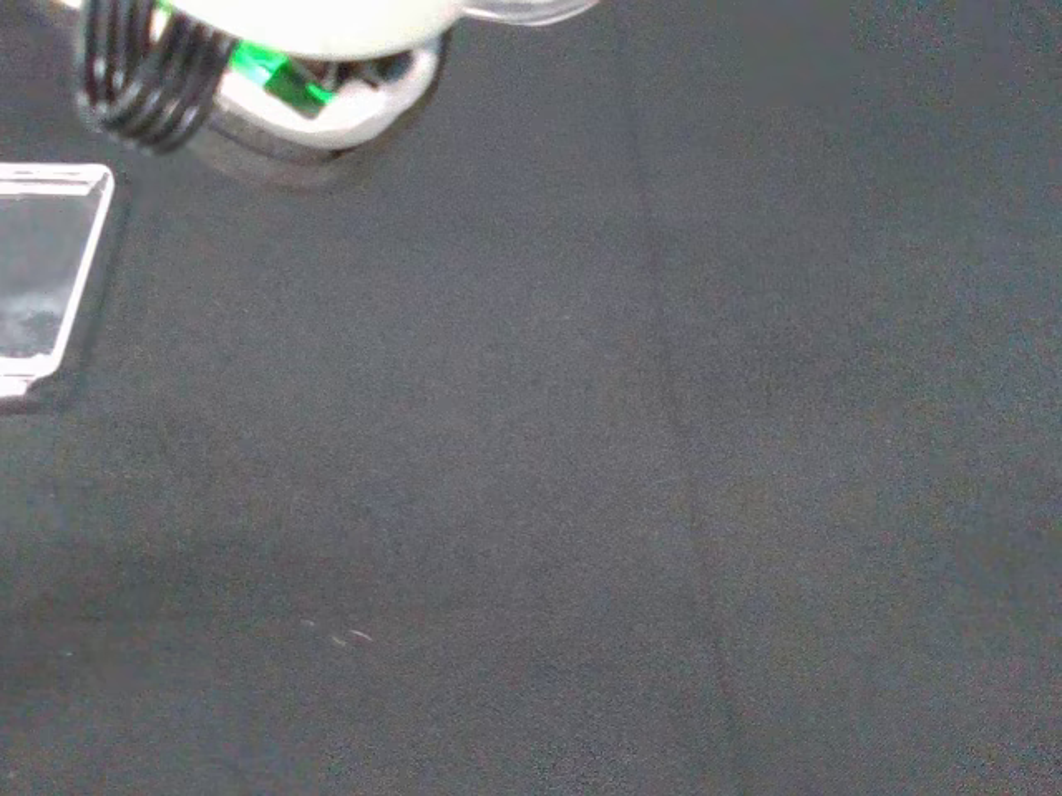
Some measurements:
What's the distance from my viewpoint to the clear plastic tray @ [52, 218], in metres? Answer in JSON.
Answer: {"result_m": 0.365}
